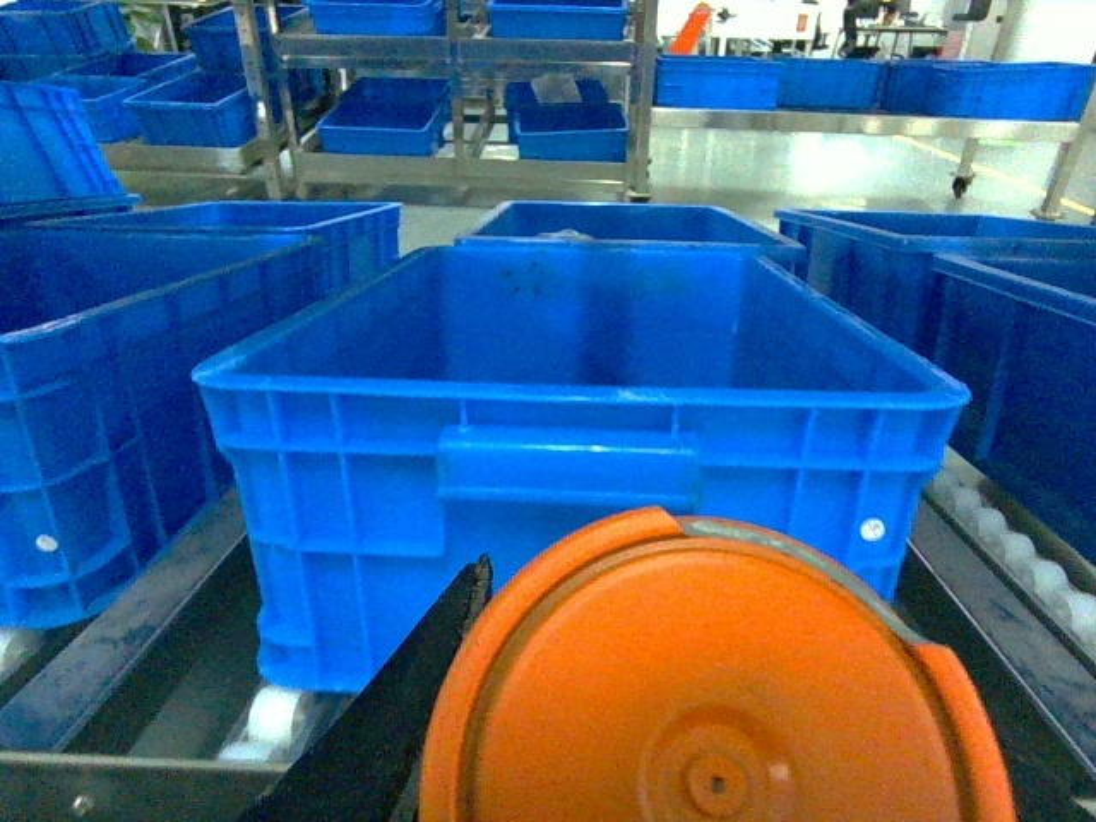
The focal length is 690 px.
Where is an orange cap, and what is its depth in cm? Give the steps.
Location: (711, 687)
Endpoints: (452, 664), (961, 664)
Apparent size = 961 - 452 = 509 px
Real size ~ 5.0 cm
Distance from the camera = focal length * real size / apparent size = 690 * 5.0 / 509 = 6.8 cm
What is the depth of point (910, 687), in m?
0.07
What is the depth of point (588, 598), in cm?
6.7
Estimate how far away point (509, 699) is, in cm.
6.9
